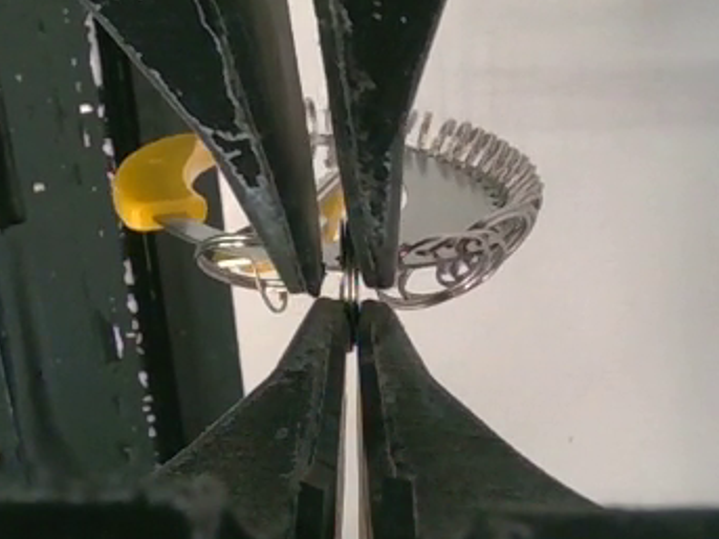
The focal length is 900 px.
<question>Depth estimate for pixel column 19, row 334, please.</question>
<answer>Approximately 14.9 inches.</answer>
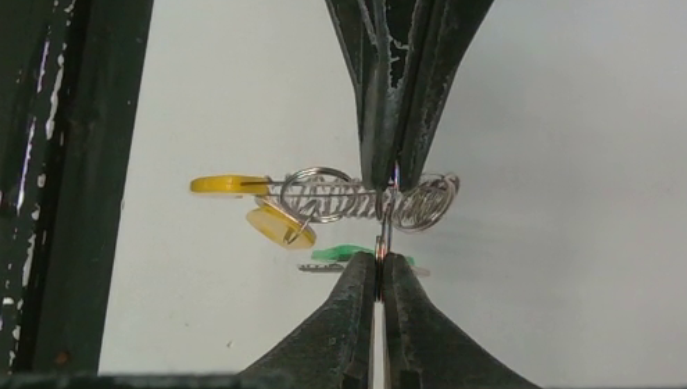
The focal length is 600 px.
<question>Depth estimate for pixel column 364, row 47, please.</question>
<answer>Approximately 6.3 inches.</answer>
